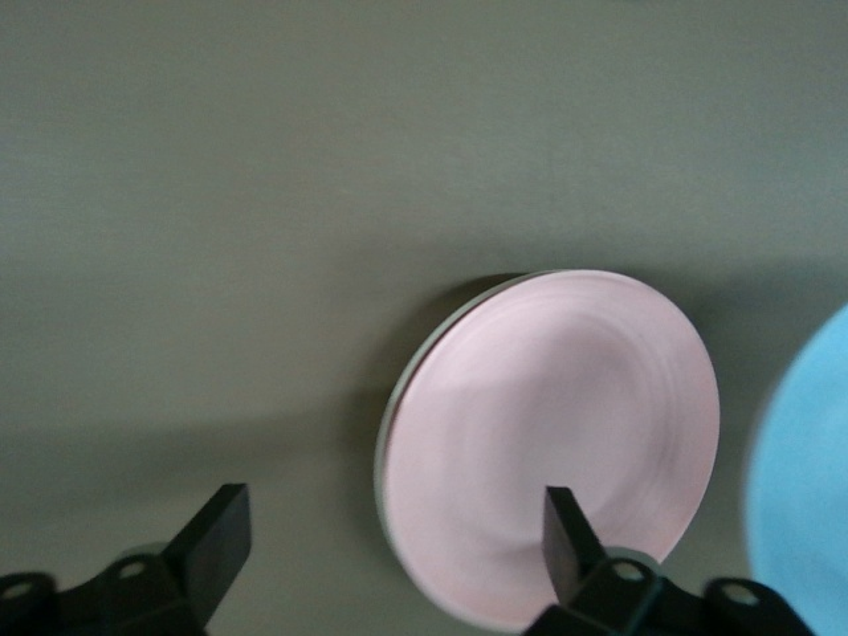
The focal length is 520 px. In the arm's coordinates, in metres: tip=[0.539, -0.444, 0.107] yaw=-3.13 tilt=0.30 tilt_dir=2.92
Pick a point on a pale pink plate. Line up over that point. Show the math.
Pale pink plate: pixel (557, 439)
Going straight down, the gripper lands at: (349, 415)
Gap right in the picture ≈ 0.113 m
Gap up in the picture ≈ -0.023 m
Picture right, in the arm's axes = (cos(yaw), sin(yaw)) = (cos(-3.13), sin(-3.13)) = (-1.000, -0.012)
Picture up, in the arm's axes = (-sin(yaw), cos(yaw)) = (0.012, -1.000)
Move = gap right * picture right + gap up * picture up = 0.113 * (-1.000, -0.012) + (-0.023) * (0.012, -1.000) = (-0.113, 0.022) m
New position = tip + move = (0.539, -0.444) + (-0.113, 0.022) = (0.426, -0.422) m
Length of the move = sqrt((-0.113)^2 + 0.022^2) = 0.115 m
Lined up already (within 0.02 m)? 0.115 >= 0.02, so no
